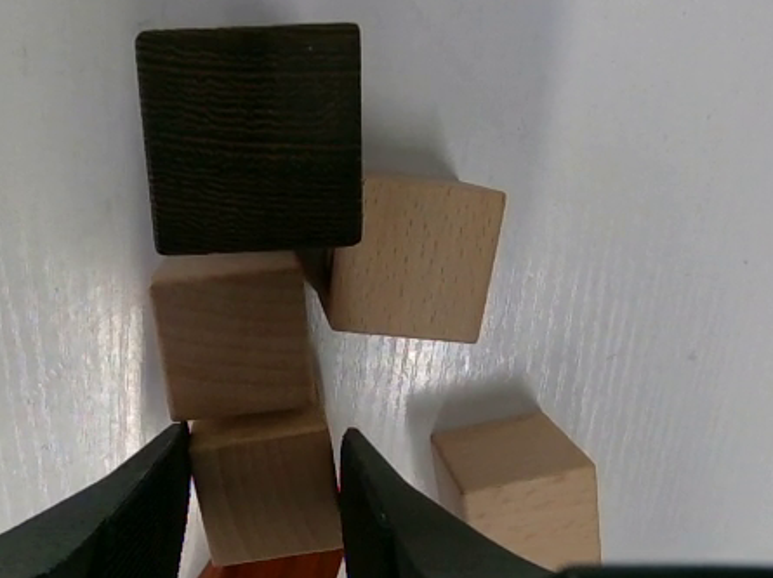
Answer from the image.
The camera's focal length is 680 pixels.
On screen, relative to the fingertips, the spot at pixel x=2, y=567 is lower.
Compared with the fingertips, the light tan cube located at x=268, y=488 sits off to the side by 2 mm right.
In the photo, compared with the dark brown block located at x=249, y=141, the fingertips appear lower.
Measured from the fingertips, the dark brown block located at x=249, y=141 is 74 mm away.
